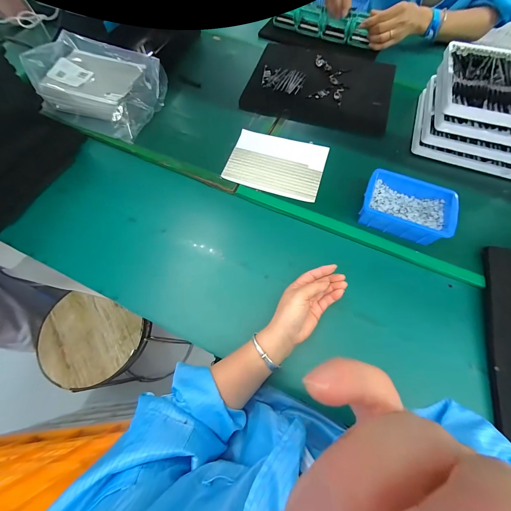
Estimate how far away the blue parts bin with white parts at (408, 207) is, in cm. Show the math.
Opposite edges: (364, 194), (457, 224)
Actual span ≈ 17.9 cm
Span in pixels = sqrt((457 - 364)^2 + (224 - 194)^2) = 98 px
Focal length ≈ 230 px
Distance = focal length * actual span / span in pixels = 230 * 17.9 / 98 = 42.0 cm
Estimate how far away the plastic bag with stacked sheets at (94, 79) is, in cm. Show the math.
Opposite edges: (19, 56), (164, 100)
Actual span ≈ 35.2 cm
Span in pixels = sqrt((164 - 19)^2 + (100 - 56)^2) = 152 px
Distance = focal length * actual span / span in pixels = 230 * 35.2 / 152 = 53.3 cm
